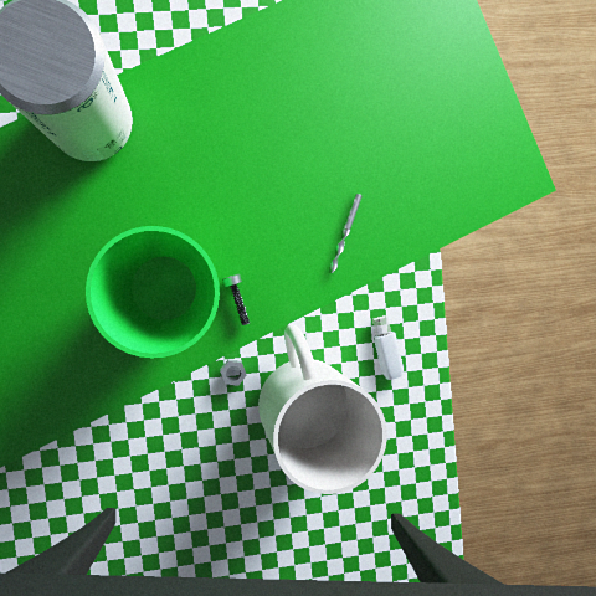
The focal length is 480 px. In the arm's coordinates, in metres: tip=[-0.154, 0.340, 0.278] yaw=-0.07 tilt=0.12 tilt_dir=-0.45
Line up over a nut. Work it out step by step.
Nut: pixel (239, 378)
Going straight down, the gripper lands at: (221, 374)
Error right in the image ≈ 0.015 m
Error up in the image ≈ -0.001 m
Image right, in the arm's axes = (cos(yaw), sin(yaw)) = (cos(-0.07), sin(-0.07)) = (0.998, -0.070)
Image up, in the arm's axes = (-sin(yaw), cos(yaw)) = (0.070, 0.998)
Move = error right × image right + error up × image up = 0.015 × (0.998, -0.070) + (-0.001) × (0.070, 0.998) = (0.015, -0.002) m
Goal = tip + move = (-0.154, 0.340) + (0.015, -0.002) = (-0.139, 0.338) m
Length of the move = √(0.015² + (-0.002)²) = 0.015 m
Lined up to begin with (within 0.02 m)? 0.015 < 0.02, so yes
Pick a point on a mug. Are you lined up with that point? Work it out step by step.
Mug: pixel (320, 422)
Going straight down, the gripper lands at: (221, 374)
Error right in the image ≈ 0.086 m
Error up in the image ≈ -0.042 m
Image right, in the arm's axes = (cos(yaw), sin(yaw)) = (cos(-0.07), sin(-0.07)) = (0.998, -0.070)
Image up, in the arm's axes = (-sin(yaw), cos(yaw)) = (0.070, 0.998)
Move = error right × image right + error up × image up = 0.086 × (0.998, -0.070) + (-0.042) × (0.070, 0.998) = (0.083, -0.048) m
Goal = tip + move = (-0.154, 0.340) + (0.083, -0.048) = (-0.071, 0.292) m
Length of the move = √(0.083² + (-0.048)²) = 0.096 m
Lined up (within 0.02 m)? 0.096 ≥ 0.02, so no
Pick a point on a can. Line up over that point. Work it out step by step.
Can: pixel (58, 76)
Going straight down, the gripper lands at: (221, 374)
Error right in the image ≈ -0.096 m
Error up in the image ≈ 0.194 m
Image right, in the arm's axes = (cos(yaw), sin(yaw)) = (cos(-0.07), sin(-0.07)) = (0.998, -0.070)
Image up, in the arm's axes = (-sin(yaw), cos(yaw)) = (0.070, 0.998)
Move = error right × image right + error up × image up = -0.096 × (0.998, -0.070) + 0.194 × (0.070, 0.998) = (-0.082, 0.200) m
Goal = tip + move = (-0.154, 0.340) + (-0.082, 0.200) = (-0.236, 0.540) m
Length of the move = √((-0.082)² + 0.200²) = 0.216 m
Lined up to begin with (within 0.02 m)? 0.216 ≥ 0.02, so no
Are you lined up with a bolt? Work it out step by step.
Bolt: pixel (237, 297)
Going straight down, the gripper lands at: (221, 374)
Error right in the image ≈ 0.013 m
Error up in the image ≈ 0.066 m
Image right, in the arm's axes = (cos(yaw), sin(yaw)) = (cos(-0.07), sin(-0.07)) = (0.998, -0.070)
Image up, in the arm's axes = (-sin(yaw), cos(yaw)) = (0.070, 0.998)
Move = error right × image right + error up × image up = 0.013 × (0.998, -0.070) + 0.066 × (0.070, 0.998) = (0.018, 0.065) m
Goal = tip + move = (-0.154, 0.340) + (0.018, 0.065) = (-0.136, 0.405) m
Length of the move = √(0.018² + 0.065²) = 0.067 m
Lined up (within 0.02 m)? 0.067 ≥ 0.02, so no
